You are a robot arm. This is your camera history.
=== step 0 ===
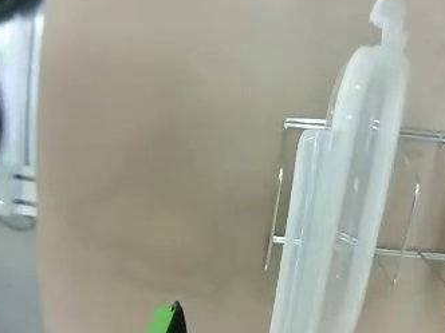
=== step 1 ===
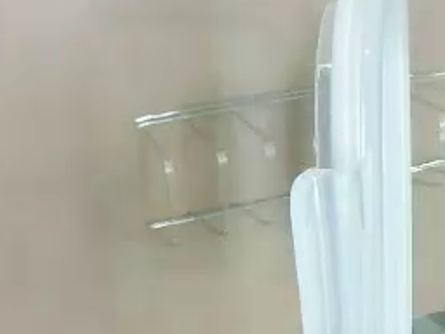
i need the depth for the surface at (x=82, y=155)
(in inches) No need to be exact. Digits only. 19
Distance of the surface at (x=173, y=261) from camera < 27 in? Yes
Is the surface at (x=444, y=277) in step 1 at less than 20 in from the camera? No
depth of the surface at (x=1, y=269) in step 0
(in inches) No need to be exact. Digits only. 55
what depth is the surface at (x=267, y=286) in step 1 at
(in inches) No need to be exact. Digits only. 22
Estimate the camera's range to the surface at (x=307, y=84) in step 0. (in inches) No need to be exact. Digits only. 13
